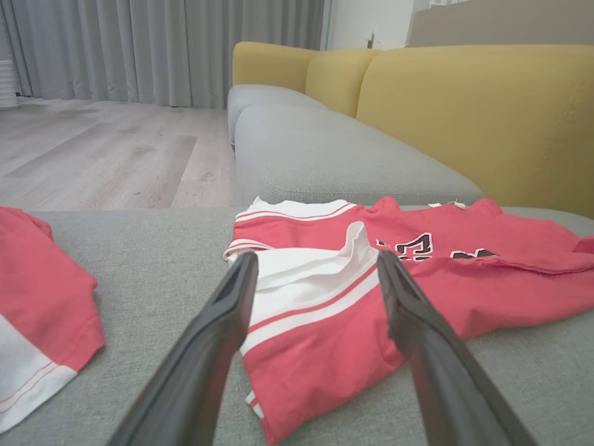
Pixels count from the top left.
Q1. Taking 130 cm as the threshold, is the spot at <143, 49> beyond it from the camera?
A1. Yes.

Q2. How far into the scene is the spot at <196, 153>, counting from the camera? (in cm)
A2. 188.4 cm.

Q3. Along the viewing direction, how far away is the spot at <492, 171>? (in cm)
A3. 73.5 cm.

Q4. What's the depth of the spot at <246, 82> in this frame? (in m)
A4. 2.643 m.

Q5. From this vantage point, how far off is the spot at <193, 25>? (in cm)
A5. 308.6 cm.

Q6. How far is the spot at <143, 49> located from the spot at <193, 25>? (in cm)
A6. 56.1 cm.

